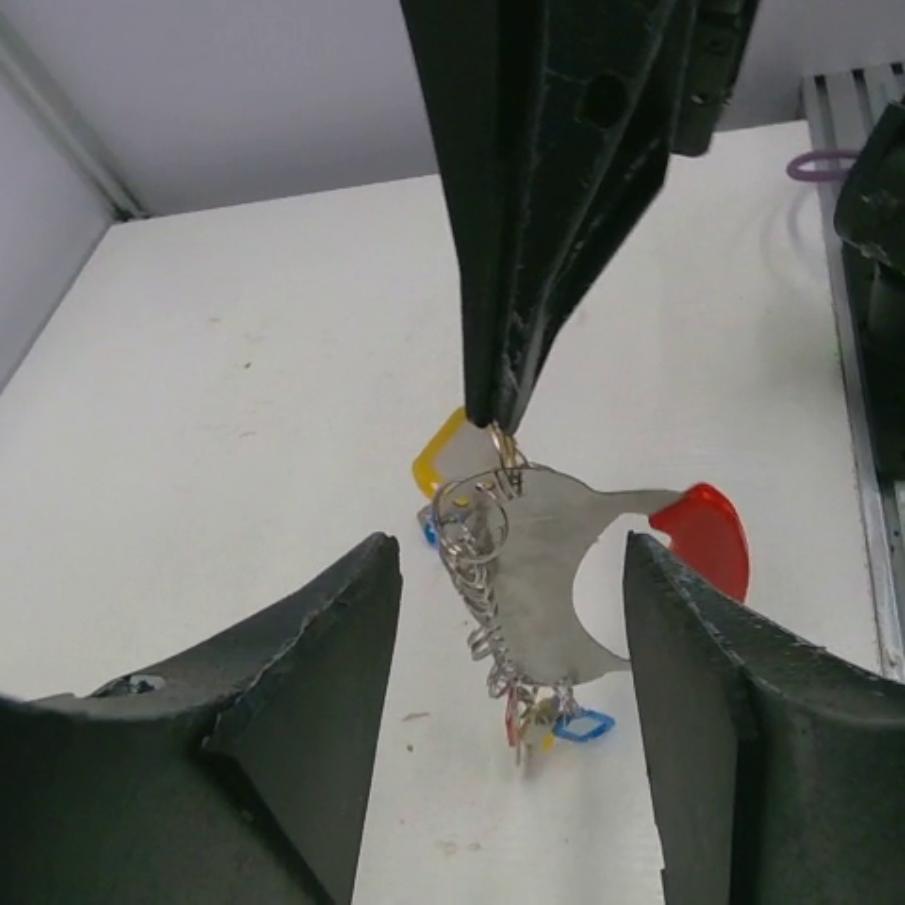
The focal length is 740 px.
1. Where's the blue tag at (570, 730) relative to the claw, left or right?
Right
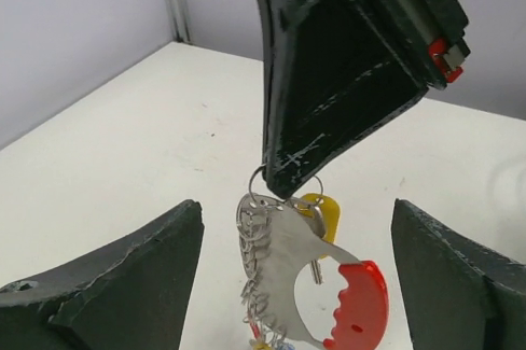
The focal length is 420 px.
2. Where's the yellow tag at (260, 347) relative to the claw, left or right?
Left
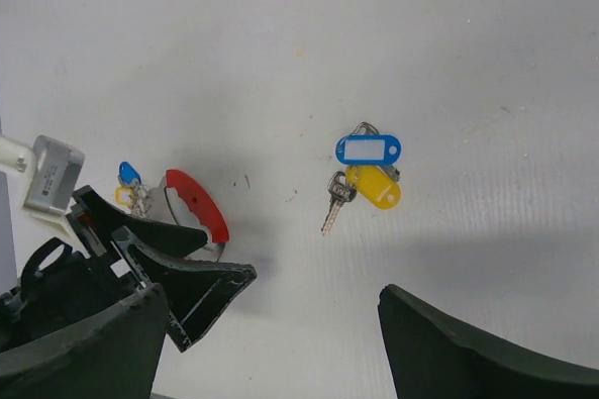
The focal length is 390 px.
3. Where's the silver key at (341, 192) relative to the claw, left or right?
Right
